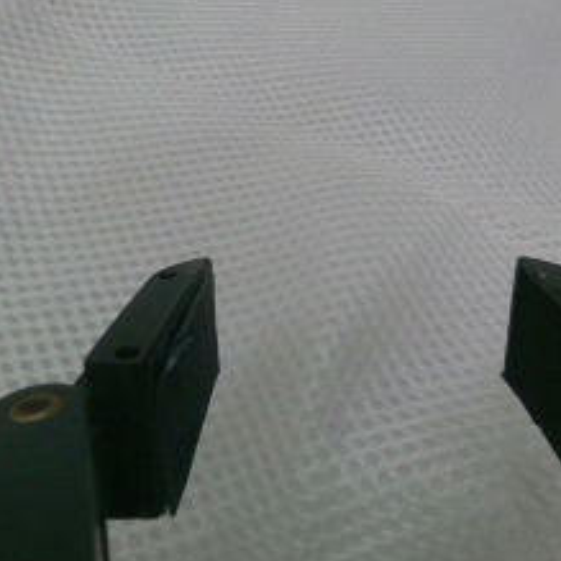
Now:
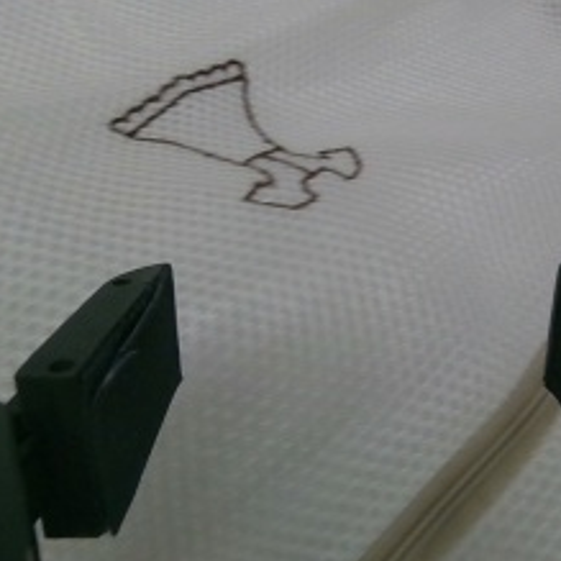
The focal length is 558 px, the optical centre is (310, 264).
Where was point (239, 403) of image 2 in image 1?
out of view
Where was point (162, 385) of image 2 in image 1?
on the gripper
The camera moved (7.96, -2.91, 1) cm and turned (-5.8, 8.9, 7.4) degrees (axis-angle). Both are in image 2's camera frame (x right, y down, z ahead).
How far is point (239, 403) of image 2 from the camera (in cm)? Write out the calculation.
In image 1: out of view, so can't triangulate
Estimated depth ≈ 16.2 cm
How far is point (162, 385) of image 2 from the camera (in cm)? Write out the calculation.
In image 1: it moves with the camera, so can't triangulate
Estimated depth ≈ 9.1 cm
